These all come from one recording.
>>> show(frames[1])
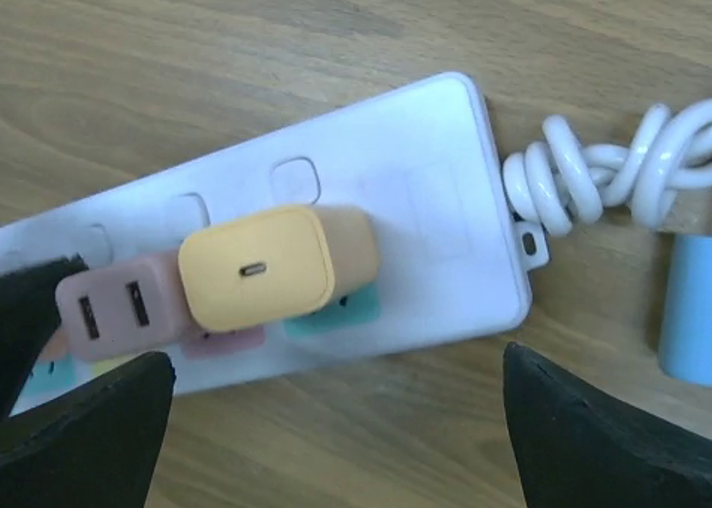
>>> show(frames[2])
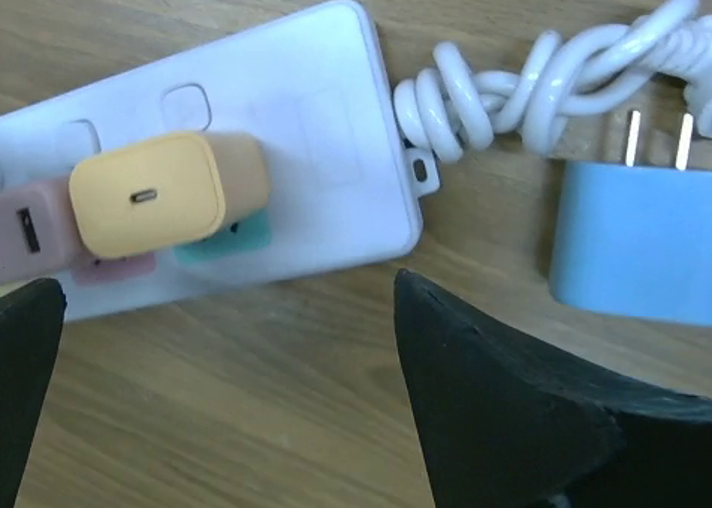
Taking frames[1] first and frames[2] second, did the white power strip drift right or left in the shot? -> left
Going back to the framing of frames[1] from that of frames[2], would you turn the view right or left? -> left
